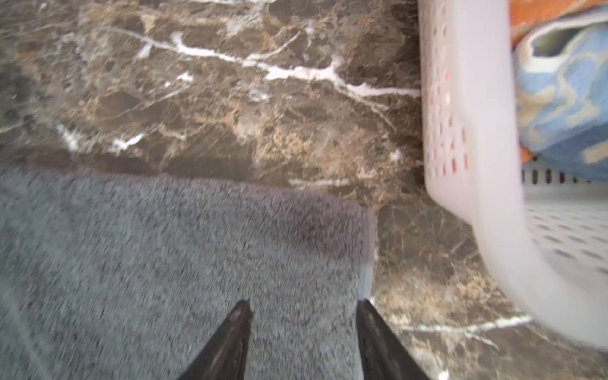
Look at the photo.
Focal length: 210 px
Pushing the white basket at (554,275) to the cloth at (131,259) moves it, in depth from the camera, farther
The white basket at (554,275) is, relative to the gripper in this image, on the right.
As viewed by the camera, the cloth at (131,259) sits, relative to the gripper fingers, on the left.
